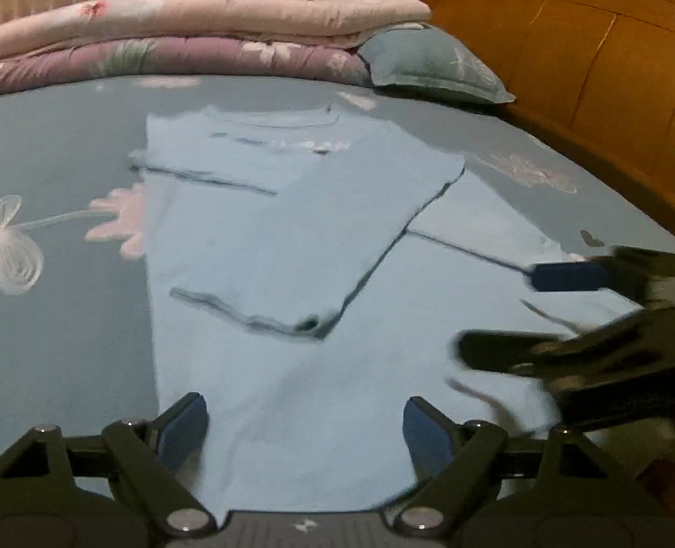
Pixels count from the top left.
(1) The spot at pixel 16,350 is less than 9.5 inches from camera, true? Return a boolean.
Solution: true
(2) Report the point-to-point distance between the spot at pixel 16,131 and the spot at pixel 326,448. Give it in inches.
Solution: Around 22.3 inches, point to point.
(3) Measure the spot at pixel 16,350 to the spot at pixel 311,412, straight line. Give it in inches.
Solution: Somewhere around 5.6 inches.
